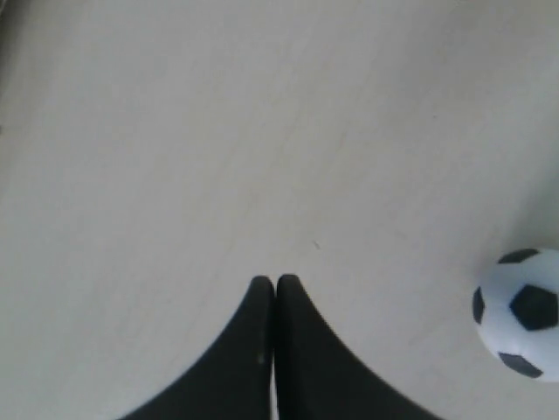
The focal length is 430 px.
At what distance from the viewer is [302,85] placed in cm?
14.4

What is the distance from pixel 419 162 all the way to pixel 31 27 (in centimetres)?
14.8

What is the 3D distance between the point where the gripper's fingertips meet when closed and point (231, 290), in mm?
46

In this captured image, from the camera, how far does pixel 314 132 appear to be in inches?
5.73

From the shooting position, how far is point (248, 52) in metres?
0.146

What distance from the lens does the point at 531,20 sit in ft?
0.415

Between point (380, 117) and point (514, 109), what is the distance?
0.039m

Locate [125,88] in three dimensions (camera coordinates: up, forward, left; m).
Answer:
(0.038, 0.158, 0.056)

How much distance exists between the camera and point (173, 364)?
0.570 ft

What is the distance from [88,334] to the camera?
0.180 meters

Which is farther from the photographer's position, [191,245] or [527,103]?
[191,245]

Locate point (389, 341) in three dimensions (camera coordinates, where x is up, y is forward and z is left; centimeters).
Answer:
(-5.3, 15.3, -3.9)

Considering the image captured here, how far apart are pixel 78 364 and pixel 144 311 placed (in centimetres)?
4.2

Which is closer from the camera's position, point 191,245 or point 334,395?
point 334,395

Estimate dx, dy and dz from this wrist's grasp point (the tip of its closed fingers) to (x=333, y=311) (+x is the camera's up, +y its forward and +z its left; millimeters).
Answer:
(-11, 35, -20)

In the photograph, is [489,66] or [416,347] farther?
[416,347]

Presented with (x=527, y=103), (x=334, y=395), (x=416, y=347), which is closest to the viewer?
(x=334, y=395)

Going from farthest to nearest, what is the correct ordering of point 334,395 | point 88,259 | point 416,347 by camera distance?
point 88,259 > point 416,347 > point 334,395

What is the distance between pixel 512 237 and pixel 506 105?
1.63 inches

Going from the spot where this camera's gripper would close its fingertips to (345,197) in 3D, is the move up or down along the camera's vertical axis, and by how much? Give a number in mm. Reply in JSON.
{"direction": "up", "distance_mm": 30}

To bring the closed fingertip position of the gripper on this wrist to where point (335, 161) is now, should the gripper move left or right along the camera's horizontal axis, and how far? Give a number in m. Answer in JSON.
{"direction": "right", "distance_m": 0.020}

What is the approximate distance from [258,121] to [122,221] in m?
0.067

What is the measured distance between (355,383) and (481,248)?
9.0 centimetres

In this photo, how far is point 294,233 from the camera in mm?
153

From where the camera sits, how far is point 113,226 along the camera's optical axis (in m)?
0.169

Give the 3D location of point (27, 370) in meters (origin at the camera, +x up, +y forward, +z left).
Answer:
(-0.078, 0.191, 0.110)

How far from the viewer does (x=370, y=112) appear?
5.53 inches
